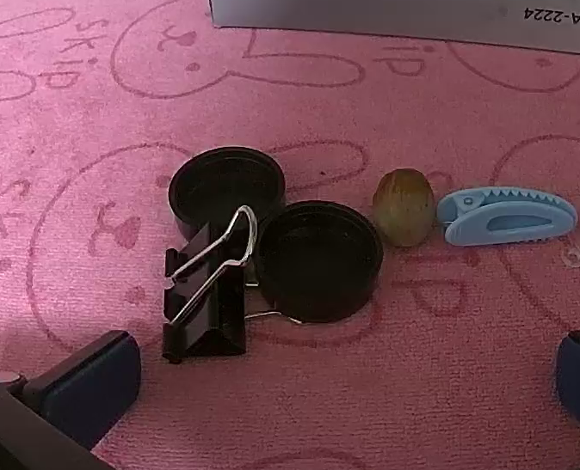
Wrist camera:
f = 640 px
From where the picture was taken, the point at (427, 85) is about 22.8 centimeters away.
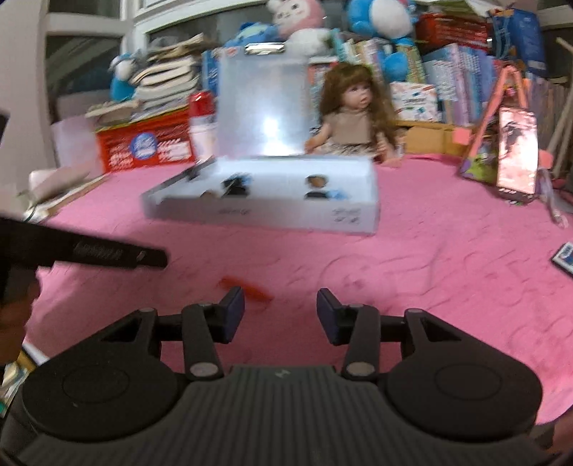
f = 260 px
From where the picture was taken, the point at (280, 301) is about 18.9 centimeters away.
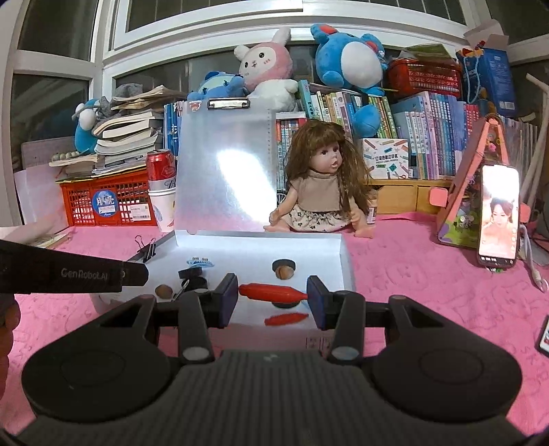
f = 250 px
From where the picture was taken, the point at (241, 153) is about 55.1 centimeters away.
